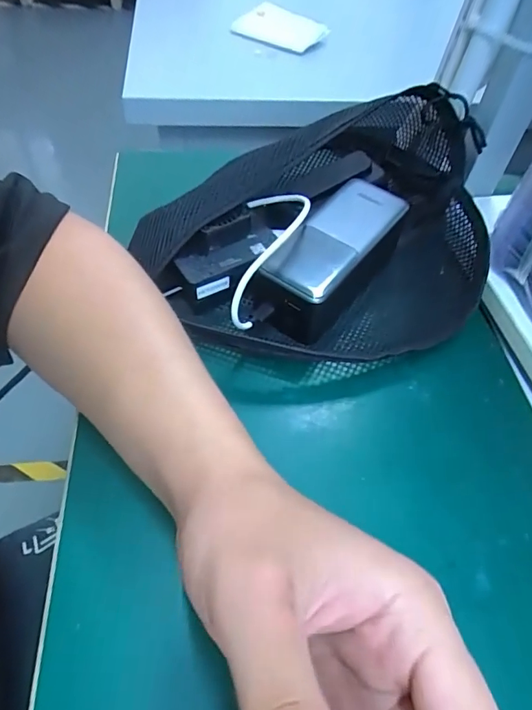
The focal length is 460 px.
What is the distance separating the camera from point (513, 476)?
0.923 feet

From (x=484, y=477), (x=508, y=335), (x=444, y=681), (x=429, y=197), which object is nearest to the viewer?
(x=444, y=681)

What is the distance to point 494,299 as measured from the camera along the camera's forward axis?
32.8 centimetres

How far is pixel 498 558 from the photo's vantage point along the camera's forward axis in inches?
9.99

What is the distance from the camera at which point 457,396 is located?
311 mm

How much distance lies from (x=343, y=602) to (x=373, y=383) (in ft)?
0.638

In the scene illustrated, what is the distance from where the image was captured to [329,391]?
1.023 feet

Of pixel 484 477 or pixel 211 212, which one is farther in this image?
pixel 211 212

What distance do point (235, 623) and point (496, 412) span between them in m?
0.247

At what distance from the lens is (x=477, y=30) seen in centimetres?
33.0

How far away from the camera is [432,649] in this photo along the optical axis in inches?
5.08

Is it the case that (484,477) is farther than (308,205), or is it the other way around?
(308,205)

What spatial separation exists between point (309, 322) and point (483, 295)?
0.409 ft

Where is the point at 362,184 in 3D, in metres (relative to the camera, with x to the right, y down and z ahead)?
(0.073, -0.130, 0.351)

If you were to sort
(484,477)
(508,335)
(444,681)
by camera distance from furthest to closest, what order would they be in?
(508,335) > (484,477) > (444,681)

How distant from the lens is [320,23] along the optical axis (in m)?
0.597

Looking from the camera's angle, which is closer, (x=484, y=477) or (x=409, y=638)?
(x=409, y=638)

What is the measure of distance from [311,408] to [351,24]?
1.978 ft

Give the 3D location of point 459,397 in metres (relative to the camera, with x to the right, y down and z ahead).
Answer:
(0.131, 0.029, 0.311)

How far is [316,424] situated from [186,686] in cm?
15.4

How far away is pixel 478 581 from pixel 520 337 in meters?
0.161

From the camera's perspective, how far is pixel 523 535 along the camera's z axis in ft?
0.847

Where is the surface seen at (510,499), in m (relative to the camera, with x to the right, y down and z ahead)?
(0.145, 0.085, 0.273)
